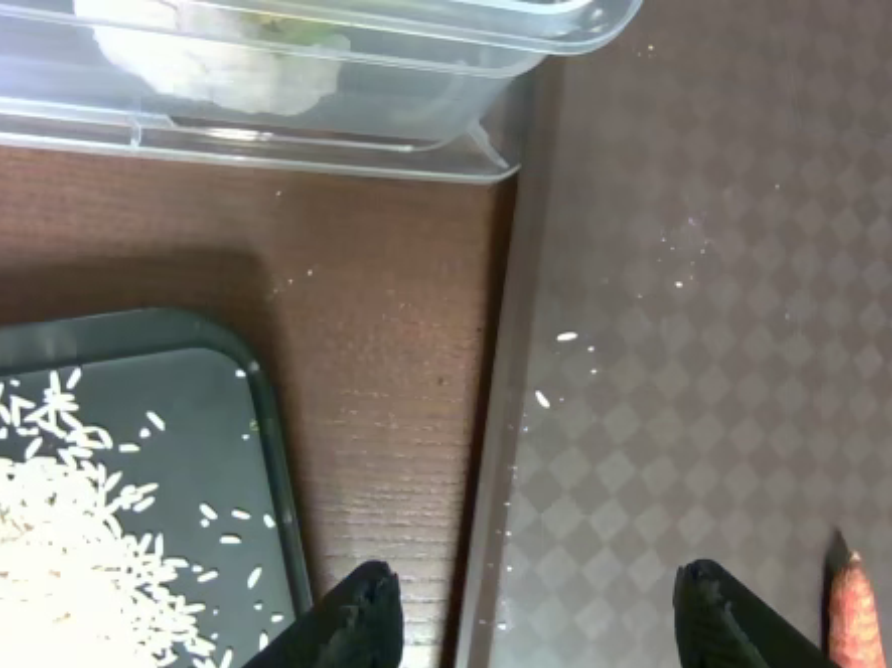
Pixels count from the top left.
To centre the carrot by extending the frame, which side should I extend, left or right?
right
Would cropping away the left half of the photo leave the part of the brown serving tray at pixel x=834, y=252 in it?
yes
